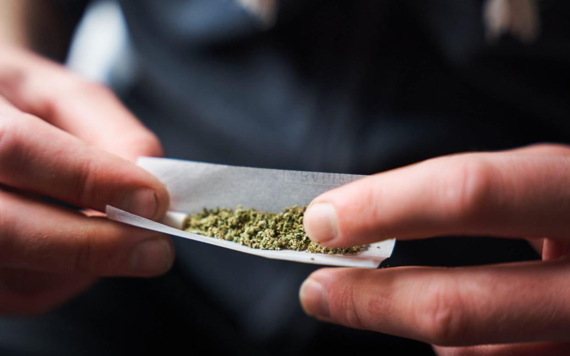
1. From where this photo was taken, how far away is the white rolling paper at [245, 193], in millimeters? Answer in JSON.
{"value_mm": 122}
2. Need to know how much deeper the spot at [294, 155] is than the spot at [197, 169]. [millimeters] Answer in JSON.
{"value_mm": 42}
3. Range to the spot at [271, 305], in millimeters? Answer in JSON.
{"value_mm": 159}
4. Less than 50 millimetres between the lens and the spot at [69, 262]? Answer in JSON.
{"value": false}
5. In the actual world, the spot at [197, 169] is how far from the white rolling paper at [245, 193], in millimeters? Answer in JSON.
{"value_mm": 15}
6. how far between the spot at [69, 262] and the spot at [294, 155]
[millimeters] Answer in JSON.
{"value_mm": 86}
